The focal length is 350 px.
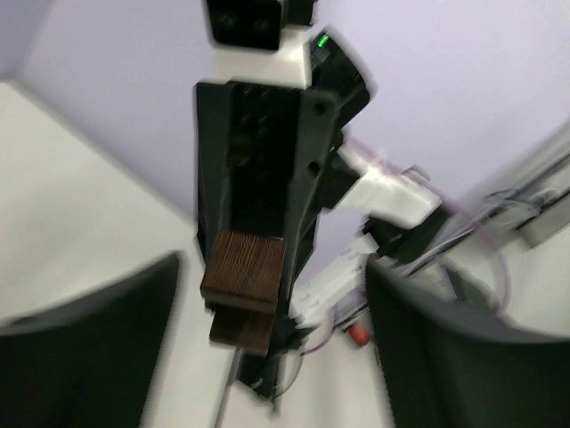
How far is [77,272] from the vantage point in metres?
0.543

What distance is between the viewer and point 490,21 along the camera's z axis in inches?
25.75

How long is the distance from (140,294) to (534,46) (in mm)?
848

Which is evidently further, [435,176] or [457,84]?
[435,176]

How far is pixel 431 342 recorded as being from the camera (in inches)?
3.18

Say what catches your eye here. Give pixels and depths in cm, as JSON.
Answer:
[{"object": "block", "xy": [246, 267], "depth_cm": 14.3}]

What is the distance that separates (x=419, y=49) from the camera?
2.237 feet

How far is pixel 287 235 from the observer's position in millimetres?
185

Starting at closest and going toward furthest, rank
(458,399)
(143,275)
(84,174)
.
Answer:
1. (458,399)
2. (143,275)
3. (84,174)

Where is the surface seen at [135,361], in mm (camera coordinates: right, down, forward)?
(-47, 46, 109)

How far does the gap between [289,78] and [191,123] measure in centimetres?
64.1

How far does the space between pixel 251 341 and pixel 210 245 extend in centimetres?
5.8

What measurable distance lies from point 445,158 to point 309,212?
673 millimetres

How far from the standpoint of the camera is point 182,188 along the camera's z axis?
2.868 ft

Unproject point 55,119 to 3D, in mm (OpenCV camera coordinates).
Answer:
(-496, -209, 750)

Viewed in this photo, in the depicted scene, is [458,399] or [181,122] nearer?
[458,399]

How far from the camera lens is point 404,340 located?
0.327 feet

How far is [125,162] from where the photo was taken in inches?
33.42
